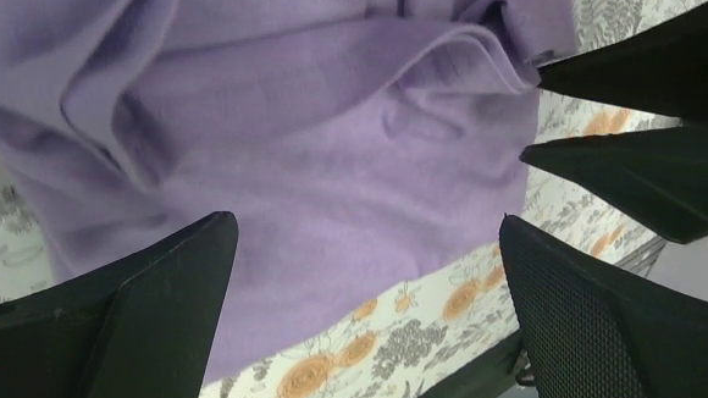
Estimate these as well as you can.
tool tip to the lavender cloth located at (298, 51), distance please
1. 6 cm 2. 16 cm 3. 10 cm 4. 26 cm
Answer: 1
